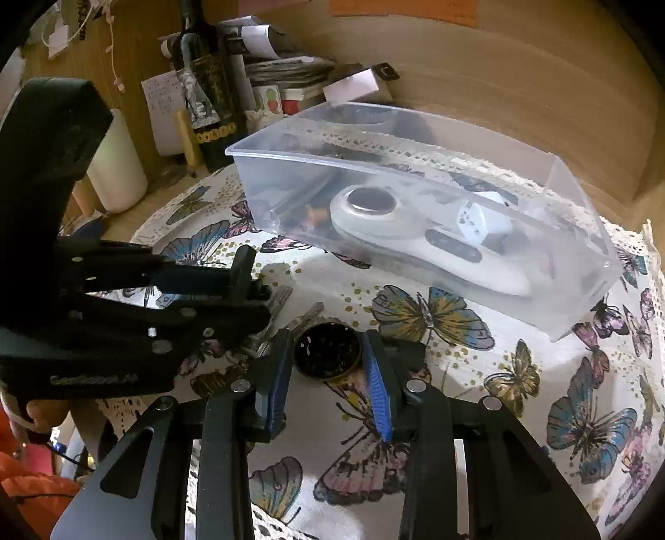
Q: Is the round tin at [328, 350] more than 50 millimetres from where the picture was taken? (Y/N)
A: Y
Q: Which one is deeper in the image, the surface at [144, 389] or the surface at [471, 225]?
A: The surface at [471, 225]
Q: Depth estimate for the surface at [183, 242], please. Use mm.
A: 203 millimetres
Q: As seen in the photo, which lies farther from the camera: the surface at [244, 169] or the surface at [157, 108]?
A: The surface at [157, 108]
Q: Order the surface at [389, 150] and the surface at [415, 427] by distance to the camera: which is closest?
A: The surface at [415, 427]
